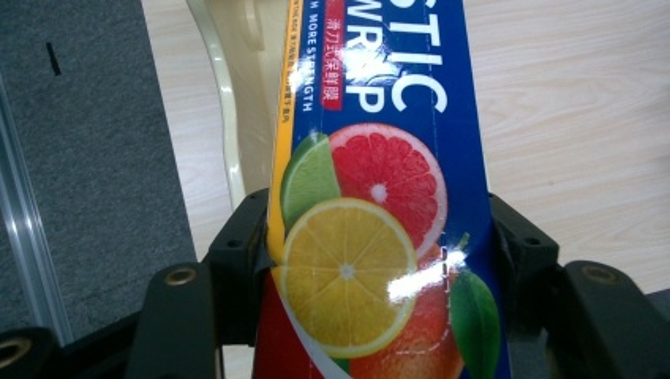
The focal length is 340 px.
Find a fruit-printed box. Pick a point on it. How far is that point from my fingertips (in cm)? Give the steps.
Where the fingertips would meet: pixel (364, 212), depth: about 11.4 cm
Fruit-printed box: pixel (380, 300), depth: about 7.6 cm
Forward = object depth - fingertip depth = 7.6 - 11.4 = -3.8 cm
Right of the fingertips: about 0.0 cm
Down from the fingertips: about 1.7 cm
Distance = sqrt(forward^2 + right^2 + down^2) = sqrt((-3.8)^2 + 0.0^2 + 1.7^2) = 4.2 cm
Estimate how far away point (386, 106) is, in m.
0.090
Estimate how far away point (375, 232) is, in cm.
8.0
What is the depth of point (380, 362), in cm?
7.2
